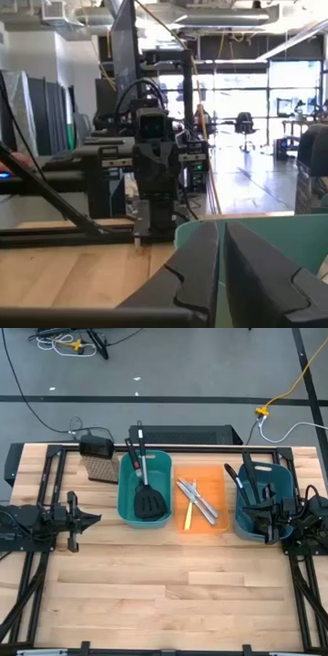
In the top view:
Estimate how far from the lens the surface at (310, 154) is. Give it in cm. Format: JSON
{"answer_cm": 53.6}
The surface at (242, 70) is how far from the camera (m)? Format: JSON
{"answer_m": 5.018}
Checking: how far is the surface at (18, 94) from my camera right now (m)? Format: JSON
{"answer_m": 4.562}
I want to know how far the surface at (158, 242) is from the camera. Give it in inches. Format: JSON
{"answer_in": 29.2}
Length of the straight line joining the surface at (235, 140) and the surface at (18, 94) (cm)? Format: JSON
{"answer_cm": 280.2}
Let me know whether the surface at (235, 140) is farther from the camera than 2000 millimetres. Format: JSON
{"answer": true}
